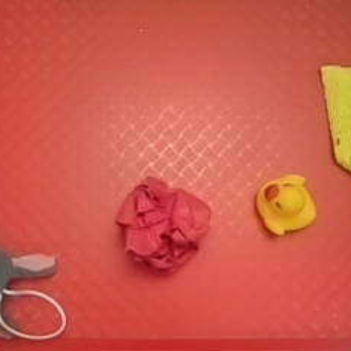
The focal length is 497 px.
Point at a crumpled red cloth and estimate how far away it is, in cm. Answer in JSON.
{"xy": [161, 224], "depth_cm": 26.6}
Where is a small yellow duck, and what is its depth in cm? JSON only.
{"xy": [286, 206], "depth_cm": 29.0}
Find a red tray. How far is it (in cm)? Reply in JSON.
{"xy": [167, 350], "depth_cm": 29.2}
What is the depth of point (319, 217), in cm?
30.6
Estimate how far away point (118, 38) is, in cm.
31.6
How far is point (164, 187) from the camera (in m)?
0.277
